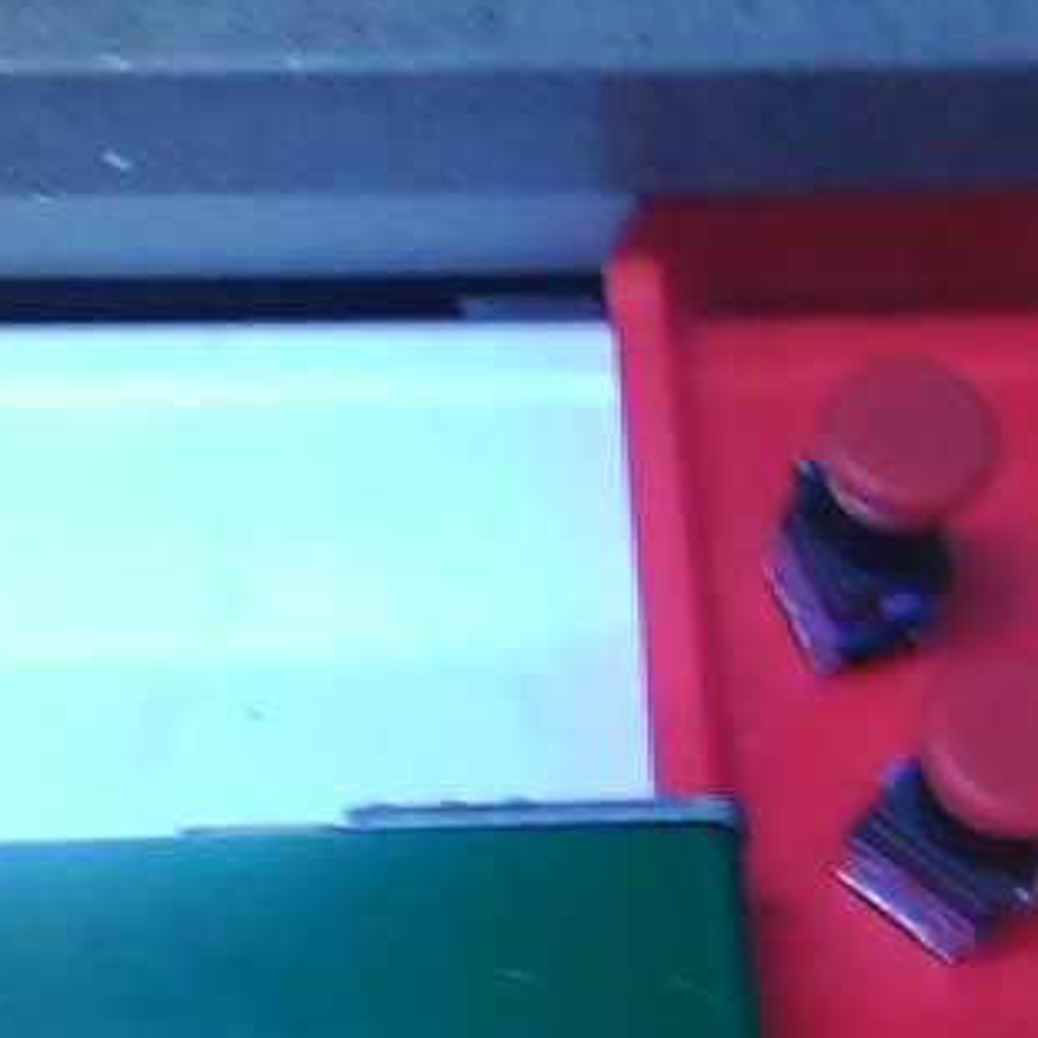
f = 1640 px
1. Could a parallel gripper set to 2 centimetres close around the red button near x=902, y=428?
No
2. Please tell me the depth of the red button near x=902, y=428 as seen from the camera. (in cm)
34.5 centimetres
